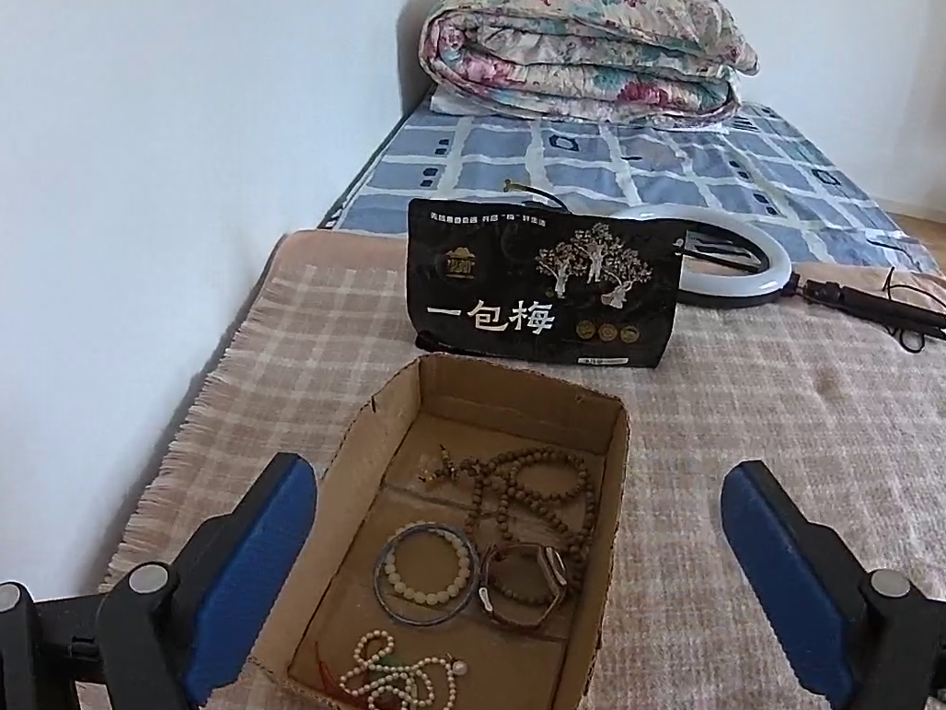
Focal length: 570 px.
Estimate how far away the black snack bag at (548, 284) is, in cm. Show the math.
True size ≈ 23.2 cm
Edge pixels: (408, 270), (676, 298)
Size in pixels = √((676 - 408)² + (298 - 270)²) = 269 px
Distance from the camera = focal length · true size / size in pixels = 570 · 23.2 / 269 = 49.2 cm
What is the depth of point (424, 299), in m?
0.49
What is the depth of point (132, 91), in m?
0.33
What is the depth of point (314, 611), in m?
0.30
